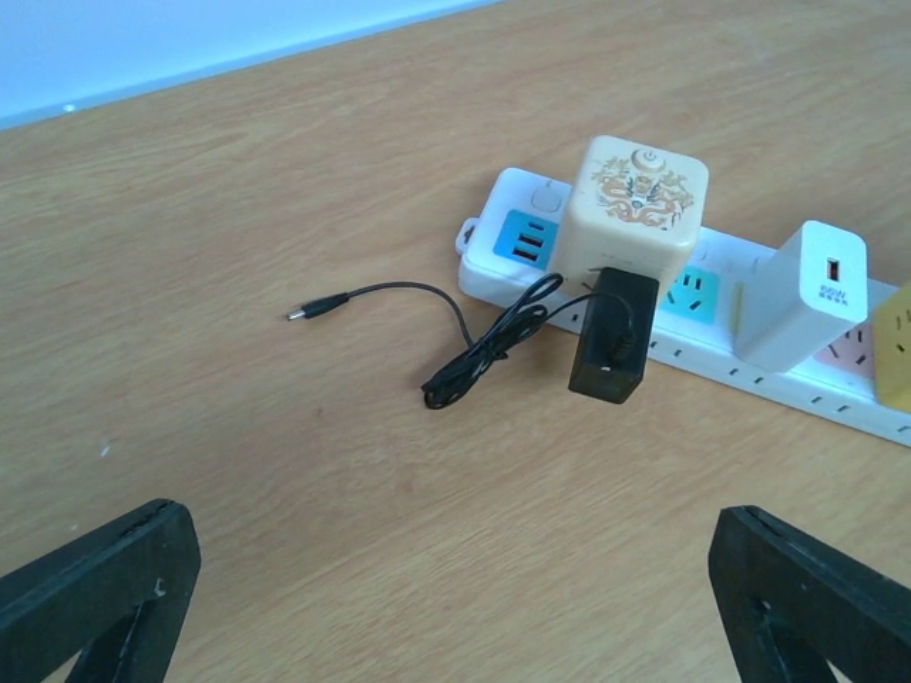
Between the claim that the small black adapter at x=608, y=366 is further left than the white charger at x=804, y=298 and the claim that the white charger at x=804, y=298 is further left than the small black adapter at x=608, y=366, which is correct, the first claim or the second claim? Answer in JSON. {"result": "the first claim"}
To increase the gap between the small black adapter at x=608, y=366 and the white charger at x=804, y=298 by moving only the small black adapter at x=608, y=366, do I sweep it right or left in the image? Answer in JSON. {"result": "left"}
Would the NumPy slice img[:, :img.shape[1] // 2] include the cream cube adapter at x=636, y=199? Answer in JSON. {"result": "no"}
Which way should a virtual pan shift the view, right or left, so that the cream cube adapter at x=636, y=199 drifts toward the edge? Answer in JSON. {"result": "left"}
